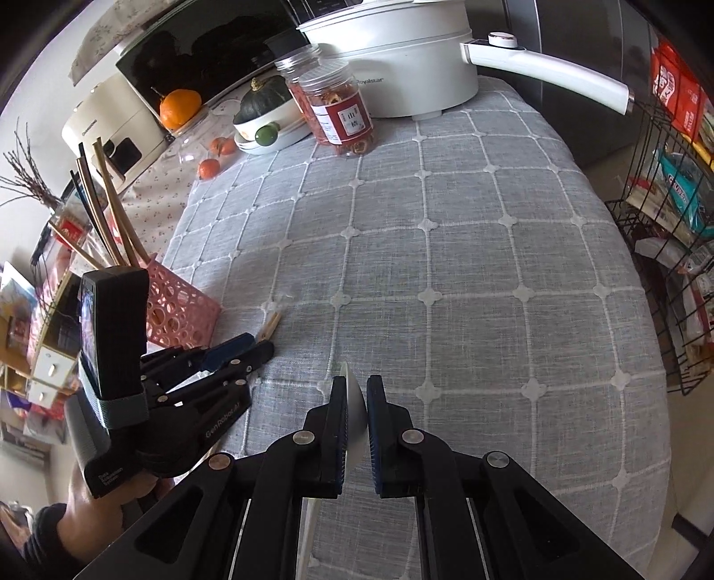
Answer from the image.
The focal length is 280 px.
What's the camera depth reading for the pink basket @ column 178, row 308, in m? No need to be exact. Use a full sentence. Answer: The range from the camera to the pink basket @ column 178, row 308 is 0.22 meters.
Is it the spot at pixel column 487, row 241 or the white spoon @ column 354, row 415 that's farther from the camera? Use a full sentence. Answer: Of the pair the spot at pixel column 487, row 241 and the white spoon @ column 354, row 415, the one farther out is the spot at pixel column 487, row 241.
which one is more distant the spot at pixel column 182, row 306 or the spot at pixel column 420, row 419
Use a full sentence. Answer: When the spot at pixel column 182, row 306 and the spot at pixel column 420, row 419 are compared by camera distance, the farther is the spot at pixel column 182, row 306.
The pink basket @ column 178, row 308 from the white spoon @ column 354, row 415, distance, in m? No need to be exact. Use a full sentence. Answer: Between the pink basket @ column 178, row 308 and the white spoon @ column 354, row 415, the distance is 0.20 meters.
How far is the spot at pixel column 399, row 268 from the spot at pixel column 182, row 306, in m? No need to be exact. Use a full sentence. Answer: From the spot at pixel column 399, row 268 to the spot at pixel column 182, row 306 it is 0.20 meters.
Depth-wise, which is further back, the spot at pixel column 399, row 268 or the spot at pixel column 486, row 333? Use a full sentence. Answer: Seen from the camera, of the spot at pixel column 399, row 268 and the spot at pixel column 486, row 333 the further one is the spot at pixel column 399, row 268.
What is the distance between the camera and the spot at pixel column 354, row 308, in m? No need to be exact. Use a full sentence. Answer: Looking through the camera, the spot at pixel column 354, row 308 is about 0.22 meters away.
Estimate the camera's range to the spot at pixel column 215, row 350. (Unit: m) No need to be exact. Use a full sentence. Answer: The depth at the spot at pixel column 215, row 350 is 0.20 meters.
